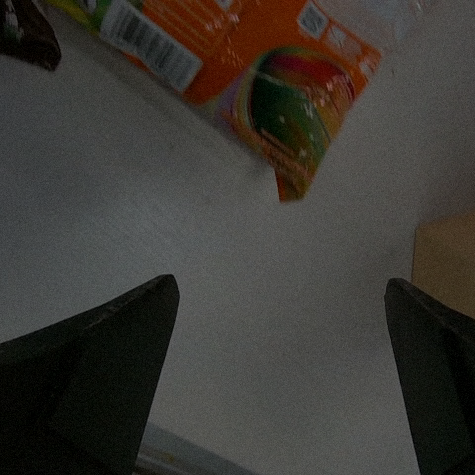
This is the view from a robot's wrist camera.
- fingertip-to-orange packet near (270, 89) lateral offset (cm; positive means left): 0.5
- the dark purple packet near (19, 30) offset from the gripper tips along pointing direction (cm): 5.9
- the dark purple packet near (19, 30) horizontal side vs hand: left
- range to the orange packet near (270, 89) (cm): 16.6
